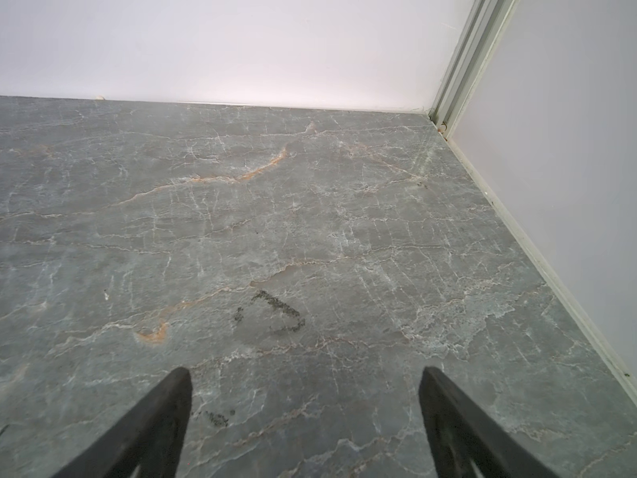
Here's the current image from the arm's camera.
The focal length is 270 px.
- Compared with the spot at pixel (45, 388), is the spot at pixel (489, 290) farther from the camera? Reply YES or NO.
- YES
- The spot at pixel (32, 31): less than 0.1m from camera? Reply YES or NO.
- NO
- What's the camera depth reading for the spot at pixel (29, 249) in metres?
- Depth: 0.196m.
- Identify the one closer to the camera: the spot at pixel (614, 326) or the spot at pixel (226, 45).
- That's the spot at pixel (614, 326).
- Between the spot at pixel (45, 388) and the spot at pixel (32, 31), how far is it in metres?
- Approximately 0.409m.
